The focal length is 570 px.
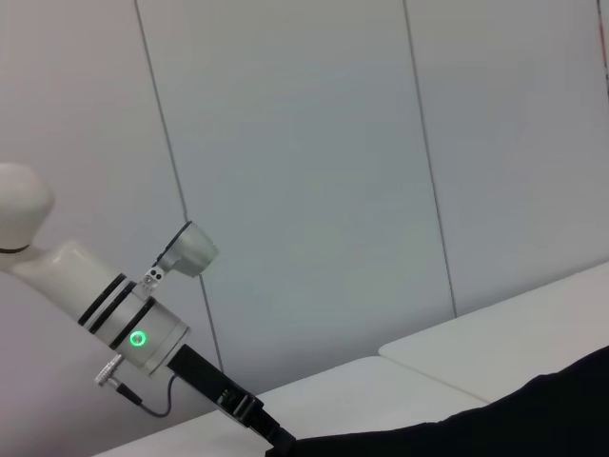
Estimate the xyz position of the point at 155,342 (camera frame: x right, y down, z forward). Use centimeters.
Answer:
(-13.3, 9.6, 49.7)

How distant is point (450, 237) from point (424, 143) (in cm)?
16.0

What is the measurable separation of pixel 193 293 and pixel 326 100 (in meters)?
0.339

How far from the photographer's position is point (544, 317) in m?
0.849

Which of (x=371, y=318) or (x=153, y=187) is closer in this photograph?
(x=153, y=187)

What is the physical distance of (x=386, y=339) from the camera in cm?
91.4

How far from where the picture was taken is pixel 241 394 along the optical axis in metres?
0.524

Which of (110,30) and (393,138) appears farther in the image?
(393,138)

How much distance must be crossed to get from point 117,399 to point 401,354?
0.391 m

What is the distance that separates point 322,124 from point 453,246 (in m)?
0.299

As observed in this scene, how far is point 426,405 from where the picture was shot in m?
0.649

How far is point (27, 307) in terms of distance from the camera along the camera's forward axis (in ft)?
2.402

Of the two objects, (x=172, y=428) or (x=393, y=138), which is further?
(x=393, y=138)

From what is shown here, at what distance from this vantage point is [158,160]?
2.541 feet

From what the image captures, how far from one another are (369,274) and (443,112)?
0.928ft

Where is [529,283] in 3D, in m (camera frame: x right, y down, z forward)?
(0.380, 0.092, 1.006)

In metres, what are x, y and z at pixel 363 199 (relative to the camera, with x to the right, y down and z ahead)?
(0.081, -0.047, 0.881)

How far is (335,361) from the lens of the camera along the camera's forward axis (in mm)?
883

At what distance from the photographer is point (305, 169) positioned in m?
0.846

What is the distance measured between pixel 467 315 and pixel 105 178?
0.583 metres

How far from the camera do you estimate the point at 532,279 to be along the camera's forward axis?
100.8 cm
